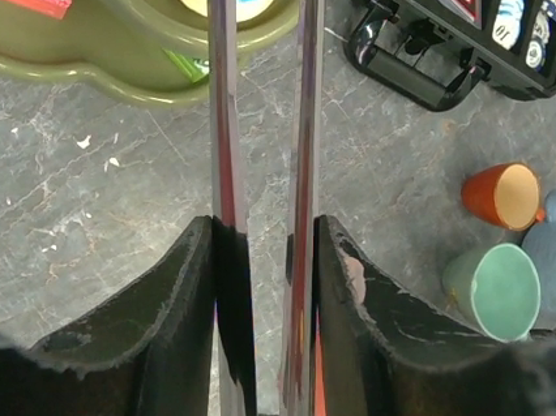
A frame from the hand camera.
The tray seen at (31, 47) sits 296 millimetres from the gripper's fingertips.
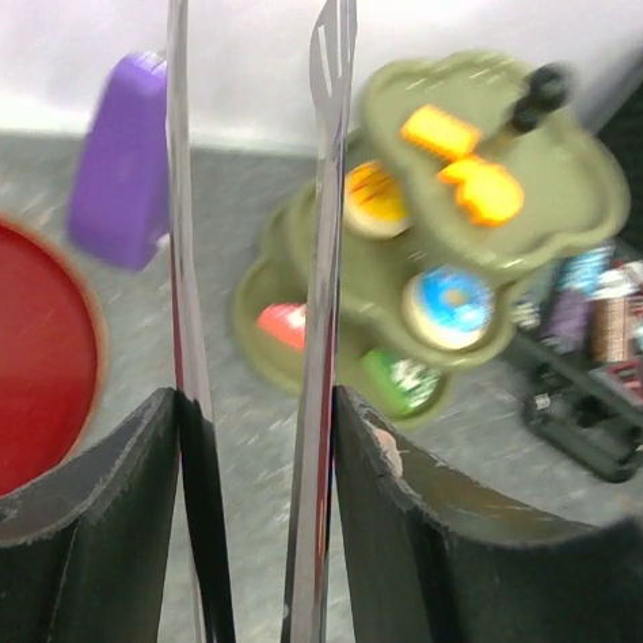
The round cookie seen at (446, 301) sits 345 millimetres from the gripper's fingertips.
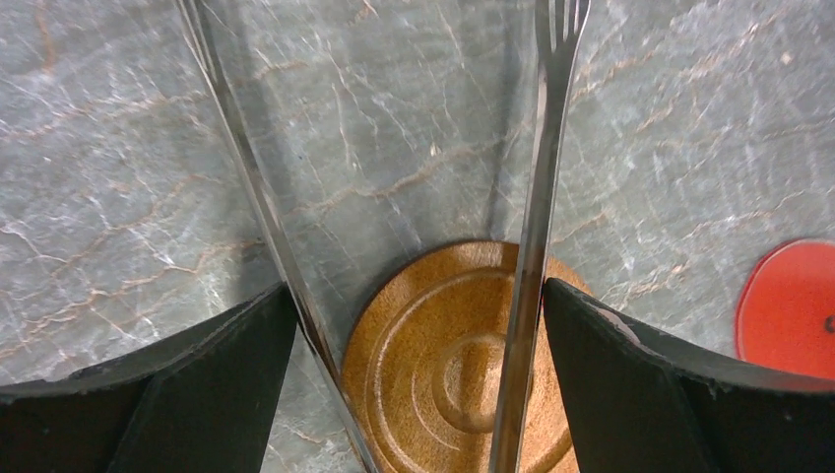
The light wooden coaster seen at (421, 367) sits 31 millimetres from the gripper's fingertips.
